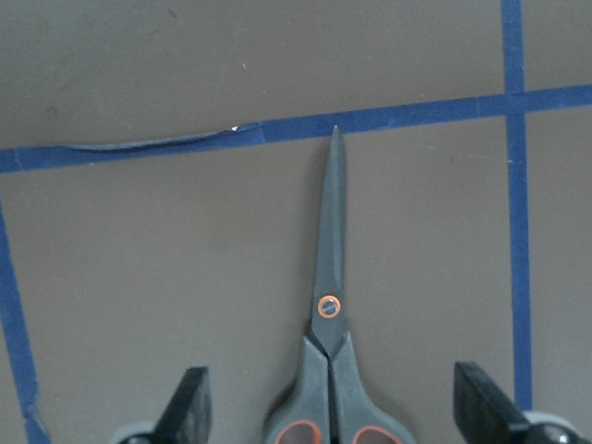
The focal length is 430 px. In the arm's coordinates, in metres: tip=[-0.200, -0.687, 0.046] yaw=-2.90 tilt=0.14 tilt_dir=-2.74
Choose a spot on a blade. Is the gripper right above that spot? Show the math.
Blade: at (327, 330)
Where the gripper would land: (310, 337)
Error right in the image ≈ 0.008 m
Error up in the image ≈ 0.003 m
Image right, in the arm's axes = (cos(yaw), sin(yaw)) = (cos(-2.90), sin(-2.90)) = (-0.971, -0.239)
Image up, in the arm's axes = (-sin(yaw), cos(yaw)) = (0.239, -0.971)
Move = error right * image right + error up * image up = 0.008 * (-0.971, -0.239) + 0.003 * (0.239, -0.971) = (-0.007, -0.005) m
Target = tip + move = (-0.200, -0.687) + (-0.007, -0.005) = (-0.207, -0.692) m
Length of the move = sqrt((-0.007)^2 + (-0.005)^2) = 0.009 m
Lined up (within 0.02 m)? 0.009 < 0.02, so yes
